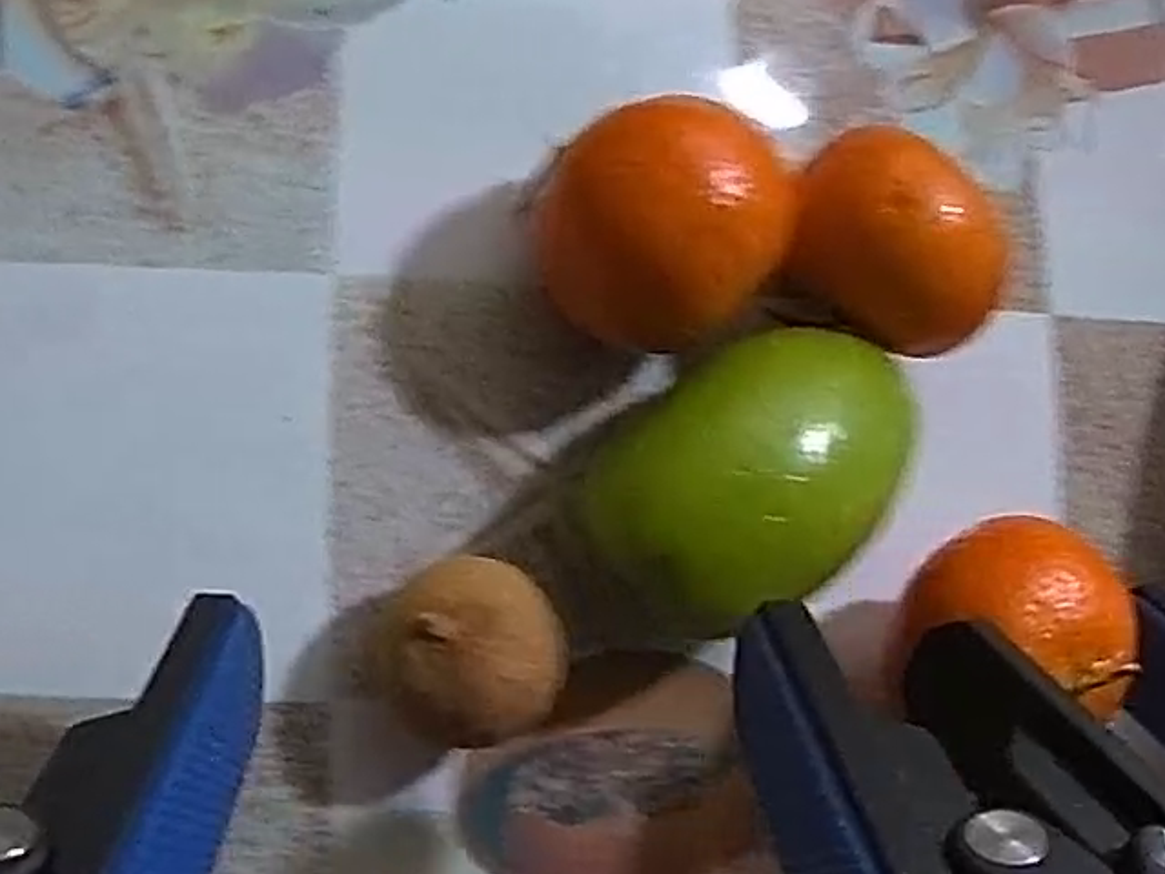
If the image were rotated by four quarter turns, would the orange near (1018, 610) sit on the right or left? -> Right
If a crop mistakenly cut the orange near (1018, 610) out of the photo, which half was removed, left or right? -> Right
